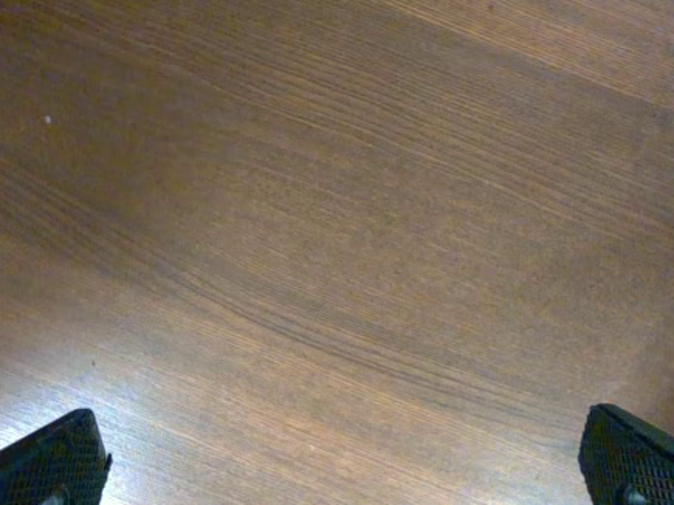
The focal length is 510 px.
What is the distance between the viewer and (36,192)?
0.417m

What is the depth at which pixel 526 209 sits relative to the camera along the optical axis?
0.382 metres

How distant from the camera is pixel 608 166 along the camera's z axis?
376 mm

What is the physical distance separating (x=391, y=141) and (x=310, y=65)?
8.7cm

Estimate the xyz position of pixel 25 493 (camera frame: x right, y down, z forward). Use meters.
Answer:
(-0.045, 0.035, 0.073)

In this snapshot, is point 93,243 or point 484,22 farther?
point 93,243

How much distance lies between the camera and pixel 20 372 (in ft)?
1.379

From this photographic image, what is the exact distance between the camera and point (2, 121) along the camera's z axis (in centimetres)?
41.9

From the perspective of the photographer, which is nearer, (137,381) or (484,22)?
(484,22)

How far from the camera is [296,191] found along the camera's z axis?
39.8 centimetres

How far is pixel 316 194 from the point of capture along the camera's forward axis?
397 mm

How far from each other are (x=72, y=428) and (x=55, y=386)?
1.279 feet

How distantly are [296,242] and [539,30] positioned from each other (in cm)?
24.8

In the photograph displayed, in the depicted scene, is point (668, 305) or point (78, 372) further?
point (78, 372)

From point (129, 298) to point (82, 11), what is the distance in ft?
0.774

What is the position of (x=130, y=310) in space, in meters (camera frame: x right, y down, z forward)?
(-0.167, 0.047, 0.411)

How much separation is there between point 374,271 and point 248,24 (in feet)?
0.720

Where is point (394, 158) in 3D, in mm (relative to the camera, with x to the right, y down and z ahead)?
(45, -73, 391)

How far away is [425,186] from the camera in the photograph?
389 millimetres

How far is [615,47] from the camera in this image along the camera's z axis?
1.229ft

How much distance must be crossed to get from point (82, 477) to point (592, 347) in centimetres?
37.9
